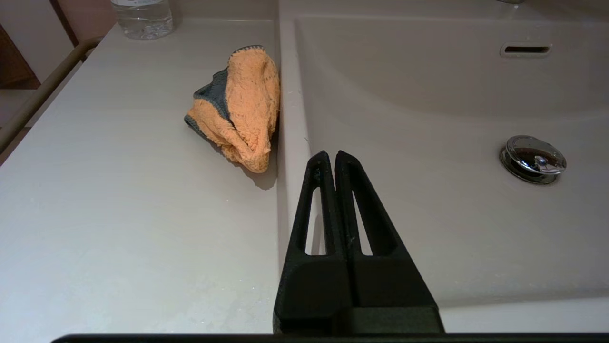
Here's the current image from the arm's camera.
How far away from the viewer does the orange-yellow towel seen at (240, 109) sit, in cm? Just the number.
22.0
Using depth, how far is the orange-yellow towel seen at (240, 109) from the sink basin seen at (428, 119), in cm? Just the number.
26.9
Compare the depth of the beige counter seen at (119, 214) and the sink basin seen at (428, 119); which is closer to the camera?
beige counter
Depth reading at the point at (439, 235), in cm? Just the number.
26.9
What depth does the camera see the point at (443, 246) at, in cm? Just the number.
26.2
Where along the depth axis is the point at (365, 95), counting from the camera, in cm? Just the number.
39.5
